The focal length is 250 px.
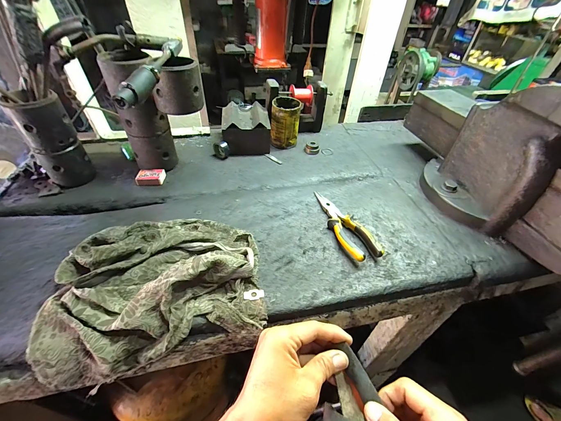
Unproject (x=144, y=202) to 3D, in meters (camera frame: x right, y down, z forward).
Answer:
(-0.295, -0.017, 0.534)

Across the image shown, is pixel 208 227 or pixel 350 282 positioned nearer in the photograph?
pixel 350 282

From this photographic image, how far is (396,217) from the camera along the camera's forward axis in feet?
1.68

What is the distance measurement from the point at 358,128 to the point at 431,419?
0.76m

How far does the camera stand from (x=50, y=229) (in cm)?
45.6

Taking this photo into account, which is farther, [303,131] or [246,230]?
[303,131]

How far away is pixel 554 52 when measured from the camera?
0.78 metres

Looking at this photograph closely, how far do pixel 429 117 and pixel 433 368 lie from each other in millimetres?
1026

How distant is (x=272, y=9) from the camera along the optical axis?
0.76 m

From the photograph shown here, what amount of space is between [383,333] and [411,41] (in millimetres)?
2213

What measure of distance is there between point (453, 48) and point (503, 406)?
191.8 cm

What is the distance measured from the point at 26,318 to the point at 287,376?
38.2 cm

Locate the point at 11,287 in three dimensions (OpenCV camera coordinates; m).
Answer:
(-0.418, 0.120, 0.383)

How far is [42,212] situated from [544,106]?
0.89 m

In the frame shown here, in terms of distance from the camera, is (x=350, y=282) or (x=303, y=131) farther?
(x=303, y=131)

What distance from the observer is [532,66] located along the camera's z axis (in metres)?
0.94

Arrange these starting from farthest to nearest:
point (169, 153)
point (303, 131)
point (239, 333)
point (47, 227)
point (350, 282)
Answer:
1. point (303, 131)
2. point (169, 153)
3. point (47, 227)
4. point (350, 282)
5. point (239, 333)

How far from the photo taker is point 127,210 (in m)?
0.52

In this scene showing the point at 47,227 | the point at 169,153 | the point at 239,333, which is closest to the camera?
the point at 239,333

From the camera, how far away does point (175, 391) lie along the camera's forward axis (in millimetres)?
556

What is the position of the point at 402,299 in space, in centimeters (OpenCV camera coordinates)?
(20.7, 15.1, 41.7)

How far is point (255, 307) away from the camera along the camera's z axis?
1.195 feet

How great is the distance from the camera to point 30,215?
1.609 feet
